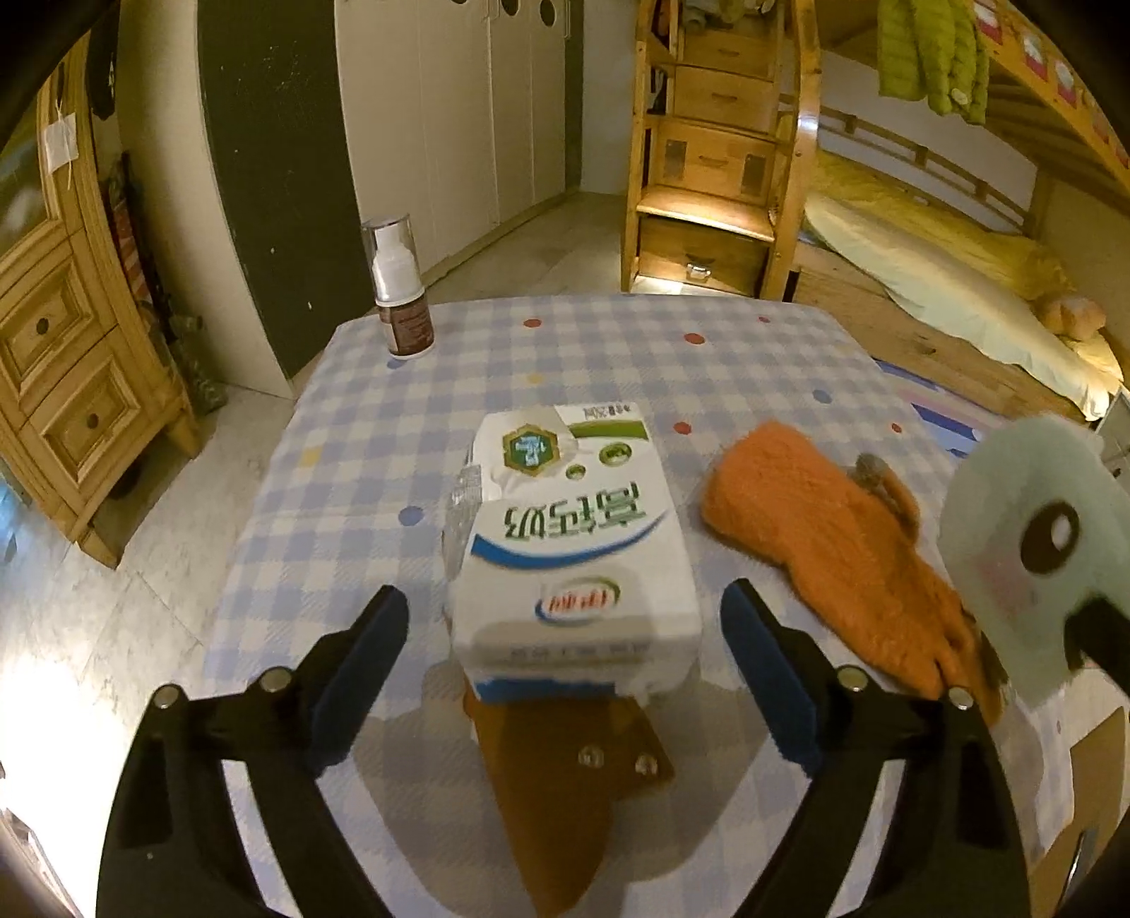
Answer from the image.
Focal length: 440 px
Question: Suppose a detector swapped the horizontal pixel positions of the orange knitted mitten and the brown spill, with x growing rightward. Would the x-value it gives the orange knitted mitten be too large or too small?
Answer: Too small

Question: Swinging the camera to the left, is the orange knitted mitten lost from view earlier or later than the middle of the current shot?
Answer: Earlier

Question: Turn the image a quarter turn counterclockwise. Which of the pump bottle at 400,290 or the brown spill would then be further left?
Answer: The pump bottle

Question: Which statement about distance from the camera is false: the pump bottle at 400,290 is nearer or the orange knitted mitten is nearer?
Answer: The pump bottle is nearer

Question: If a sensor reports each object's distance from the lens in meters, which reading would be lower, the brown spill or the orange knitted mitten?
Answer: The brown spill

